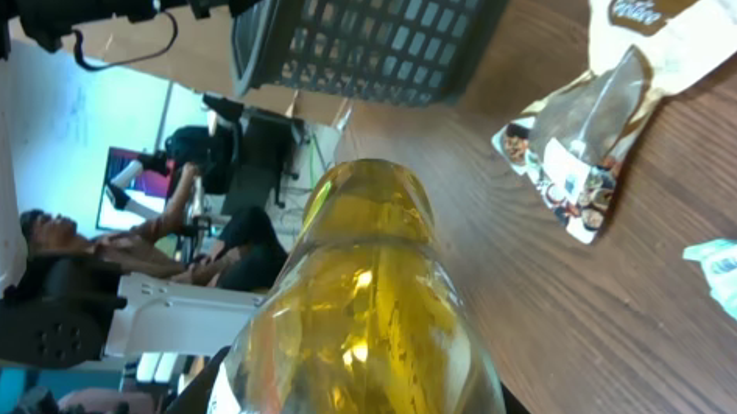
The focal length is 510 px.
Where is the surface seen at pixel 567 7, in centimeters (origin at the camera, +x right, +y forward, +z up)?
(20.8, 51.9, 20.8)

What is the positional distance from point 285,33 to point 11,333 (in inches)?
14.45

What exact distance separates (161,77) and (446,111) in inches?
20.34

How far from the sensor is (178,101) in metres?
4.402

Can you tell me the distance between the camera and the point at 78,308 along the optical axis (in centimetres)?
40.6

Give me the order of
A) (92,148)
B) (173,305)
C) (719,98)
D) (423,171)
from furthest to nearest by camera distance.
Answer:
1. (92,148)
2. (423,171)
3. (173,305)
4. (719,98)

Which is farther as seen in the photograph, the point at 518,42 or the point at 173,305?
the point at 518,42

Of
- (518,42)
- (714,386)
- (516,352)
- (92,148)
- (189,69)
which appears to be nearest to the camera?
(714,386)

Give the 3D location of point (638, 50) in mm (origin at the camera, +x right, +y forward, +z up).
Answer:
(196, 364, 114)

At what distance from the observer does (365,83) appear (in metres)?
0.601

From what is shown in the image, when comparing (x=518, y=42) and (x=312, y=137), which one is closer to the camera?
(x=518, y=42)

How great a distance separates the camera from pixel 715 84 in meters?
0.368

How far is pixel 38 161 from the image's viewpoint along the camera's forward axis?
4.200 metres

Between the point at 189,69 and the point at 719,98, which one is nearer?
the point at 719,98

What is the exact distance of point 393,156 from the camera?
807mm

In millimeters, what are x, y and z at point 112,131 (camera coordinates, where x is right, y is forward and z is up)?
(-2218, 4311, 656)

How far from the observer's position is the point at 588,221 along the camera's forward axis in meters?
0.421

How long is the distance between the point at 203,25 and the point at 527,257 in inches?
26.30

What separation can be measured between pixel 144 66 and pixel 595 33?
28.84 inches

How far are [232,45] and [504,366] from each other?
54.4cm

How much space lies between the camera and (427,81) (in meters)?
0.630

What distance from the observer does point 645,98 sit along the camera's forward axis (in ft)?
1.267

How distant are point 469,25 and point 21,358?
56.4 cm
